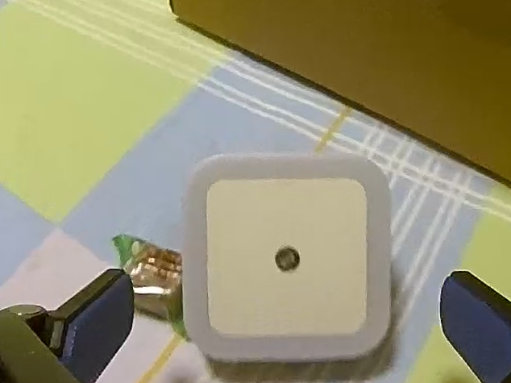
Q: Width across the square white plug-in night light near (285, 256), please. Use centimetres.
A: 6.3 centimetres
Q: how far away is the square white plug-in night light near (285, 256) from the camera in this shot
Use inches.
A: 7.1 inches
